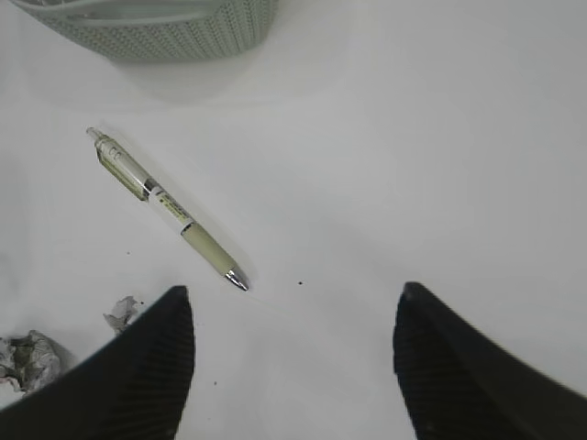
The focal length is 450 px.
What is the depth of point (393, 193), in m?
0.290
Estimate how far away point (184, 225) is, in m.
0.283
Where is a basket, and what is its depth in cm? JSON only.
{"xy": [121, 29], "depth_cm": 23.7}
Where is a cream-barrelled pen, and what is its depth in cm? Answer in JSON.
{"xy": [116, 160], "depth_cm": 28.9}
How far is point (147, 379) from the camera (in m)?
0.087
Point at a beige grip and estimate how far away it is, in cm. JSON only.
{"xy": [196, 236], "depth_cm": 28.1}
